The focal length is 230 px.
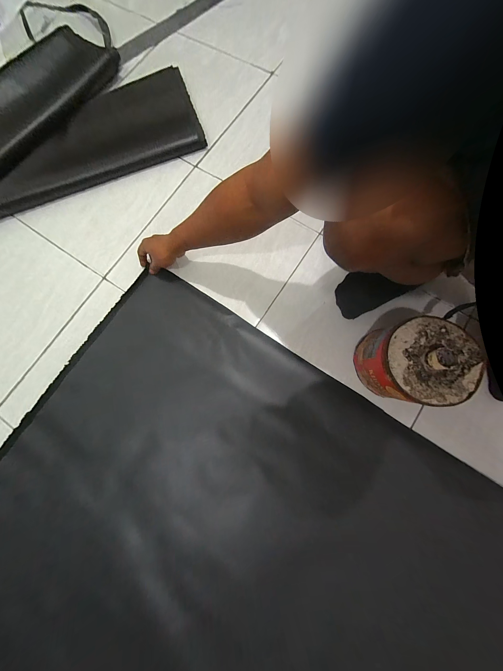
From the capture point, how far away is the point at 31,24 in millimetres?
796

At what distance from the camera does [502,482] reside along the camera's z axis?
453mm

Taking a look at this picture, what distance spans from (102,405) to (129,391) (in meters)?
0.065

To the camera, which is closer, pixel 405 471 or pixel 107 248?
pixel 405 471

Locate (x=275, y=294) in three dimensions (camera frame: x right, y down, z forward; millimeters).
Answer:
(59, -100, 552)

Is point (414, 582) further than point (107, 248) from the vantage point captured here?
No

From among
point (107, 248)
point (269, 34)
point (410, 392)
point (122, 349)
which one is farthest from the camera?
point (269, 34)

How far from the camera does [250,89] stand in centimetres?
70.1

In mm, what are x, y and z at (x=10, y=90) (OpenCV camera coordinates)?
(-705, -717, 666)

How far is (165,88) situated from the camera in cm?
64.1

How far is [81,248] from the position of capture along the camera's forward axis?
0.600 m

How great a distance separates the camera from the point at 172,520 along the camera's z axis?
1.493 ft

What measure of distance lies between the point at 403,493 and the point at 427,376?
0.273 metres

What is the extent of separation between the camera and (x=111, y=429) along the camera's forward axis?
0.515m

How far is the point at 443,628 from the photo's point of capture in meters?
0.304

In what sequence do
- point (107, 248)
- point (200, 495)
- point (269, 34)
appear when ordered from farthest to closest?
1. point (269, 34)
2. point (107, 248)
3. point (200, 495)

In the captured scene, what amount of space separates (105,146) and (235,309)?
587 millimetres

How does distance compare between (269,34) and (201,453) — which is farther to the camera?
(269,34)

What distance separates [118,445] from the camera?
19.90 inches

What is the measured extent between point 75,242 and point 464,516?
3.461 feet

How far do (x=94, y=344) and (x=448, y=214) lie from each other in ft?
2.121

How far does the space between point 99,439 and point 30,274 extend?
1.530ft

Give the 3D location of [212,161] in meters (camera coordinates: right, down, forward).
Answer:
(-0.109, -0.490, 0.643)
